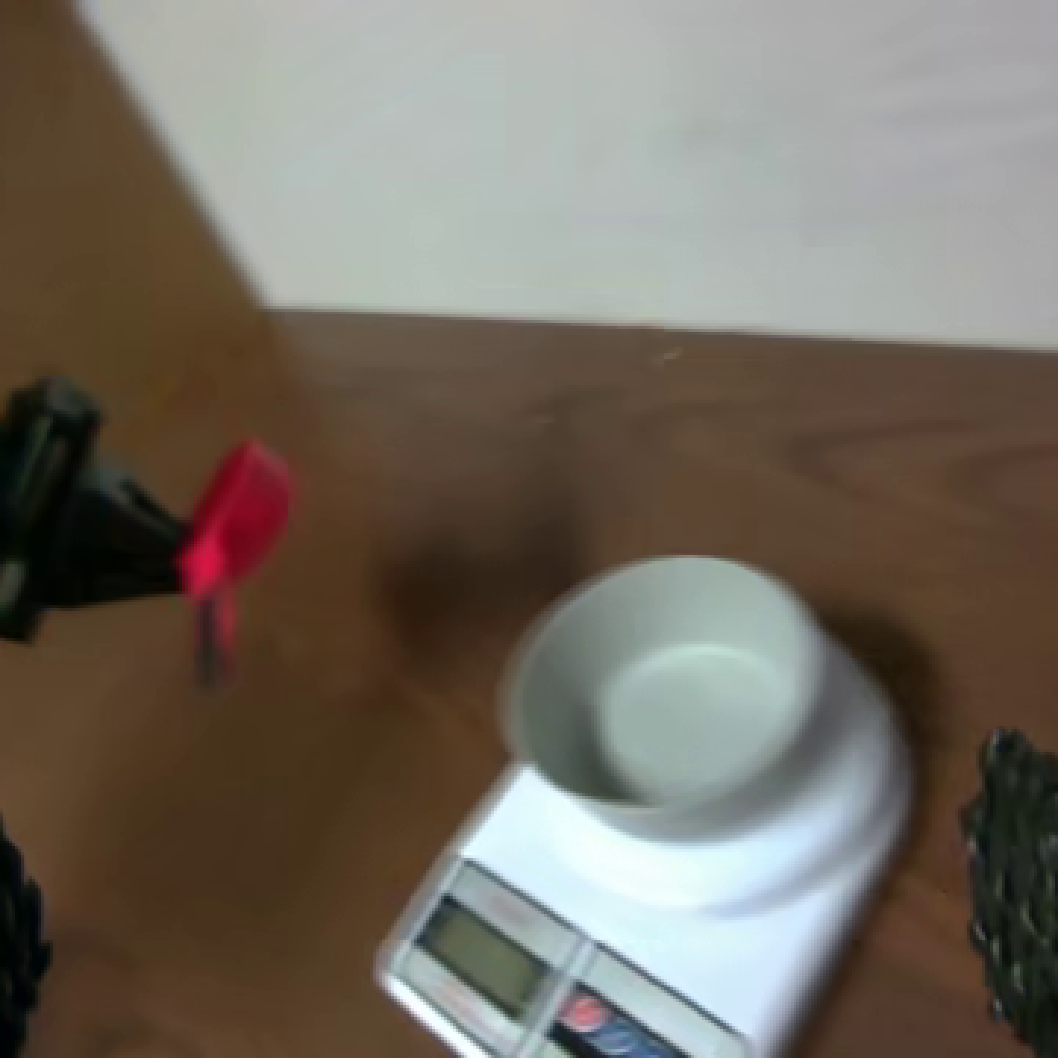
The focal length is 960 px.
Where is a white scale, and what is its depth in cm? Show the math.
Location: (589, 941)
Edges: (399, 1000), (904, 816)
Span in the image = sqrt((904 - 399)^2 + (1000 - 816)^2) = 537 px
Actual span ≈ 21.1 cm
Distance = focal length * actual span / span in the image = 960 * 21.1 / 537 = 37.7 cm
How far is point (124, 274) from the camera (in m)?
0.982
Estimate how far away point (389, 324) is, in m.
0.915
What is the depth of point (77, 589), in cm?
37.3
